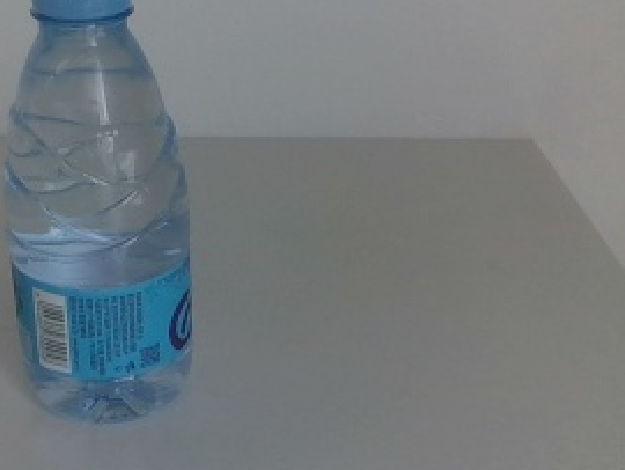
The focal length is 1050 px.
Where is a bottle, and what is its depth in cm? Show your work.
Position in the image: (93, 174)
Endpoints: (5, 194), (185, 183)
Apparent size = √((185 − 5)² + (194 − 183)²) = 180 px
Real size ≈ 6.3 cm
Depth = focal length × real size / apparent size = 1050 × 6.3 / 180 = 36.8 cm
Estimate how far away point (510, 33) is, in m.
0.643
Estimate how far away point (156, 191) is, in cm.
36.4
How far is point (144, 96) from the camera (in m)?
0.358
